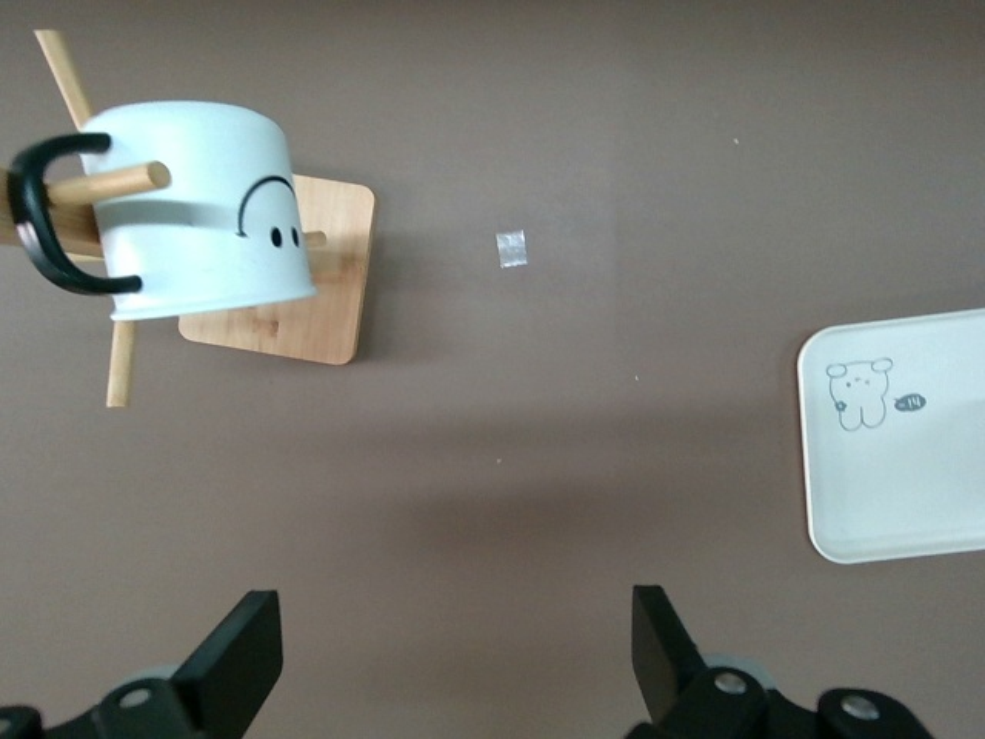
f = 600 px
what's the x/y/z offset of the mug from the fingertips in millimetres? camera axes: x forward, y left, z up [90, 113, 120]
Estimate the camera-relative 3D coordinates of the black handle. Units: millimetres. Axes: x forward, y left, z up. [218, 174, 73]
